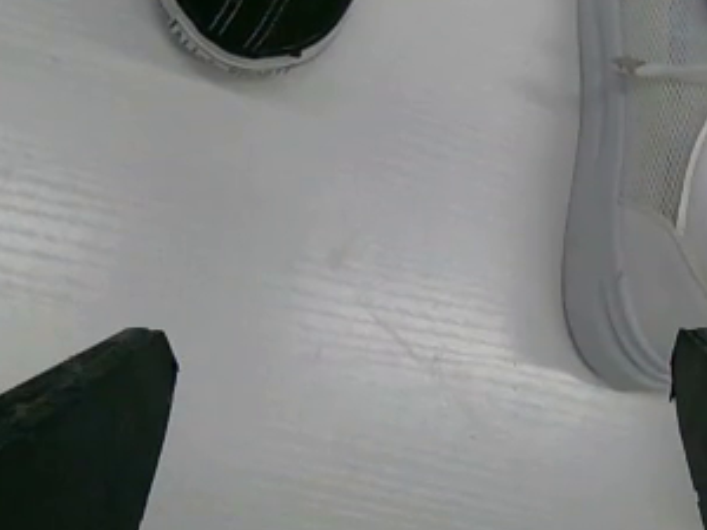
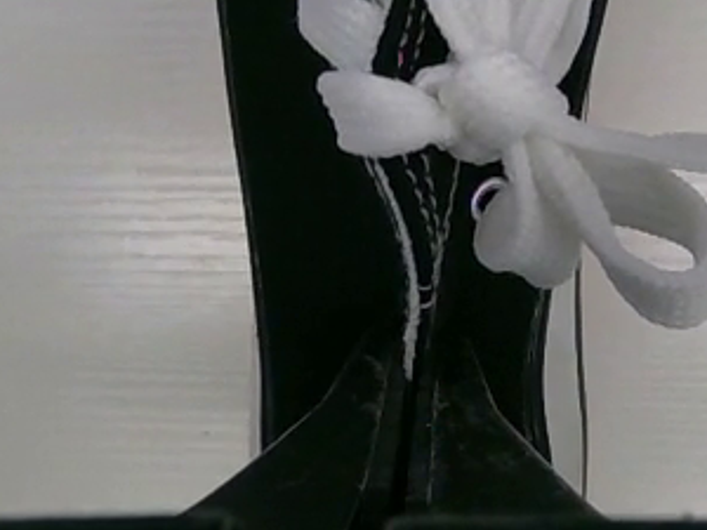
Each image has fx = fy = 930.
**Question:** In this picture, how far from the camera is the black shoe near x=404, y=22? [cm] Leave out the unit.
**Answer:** 12.5

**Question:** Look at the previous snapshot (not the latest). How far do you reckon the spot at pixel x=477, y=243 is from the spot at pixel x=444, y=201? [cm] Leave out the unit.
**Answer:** 2.0

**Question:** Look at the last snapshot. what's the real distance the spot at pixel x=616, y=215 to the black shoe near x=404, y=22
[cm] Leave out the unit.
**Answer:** 3.9

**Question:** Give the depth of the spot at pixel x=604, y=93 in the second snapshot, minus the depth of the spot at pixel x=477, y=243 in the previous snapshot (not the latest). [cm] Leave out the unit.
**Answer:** -6.8

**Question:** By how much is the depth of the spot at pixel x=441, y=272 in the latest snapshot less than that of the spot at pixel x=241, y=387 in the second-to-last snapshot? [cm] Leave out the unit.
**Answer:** 16.5

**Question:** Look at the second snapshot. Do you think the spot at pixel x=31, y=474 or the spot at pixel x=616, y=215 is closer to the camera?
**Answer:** spot at pixel x=616, y=215

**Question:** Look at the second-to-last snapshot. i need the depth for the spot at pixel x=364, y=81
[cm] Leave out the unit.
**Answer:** 32.3

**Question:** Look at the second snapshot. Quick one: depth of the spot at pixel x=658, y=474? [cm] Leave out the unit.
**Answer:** 26.2

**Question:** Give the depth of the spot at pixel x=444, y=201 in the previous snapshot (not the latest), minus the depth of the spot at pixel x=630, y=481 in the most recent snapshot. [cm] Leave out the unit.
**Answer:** 6.6

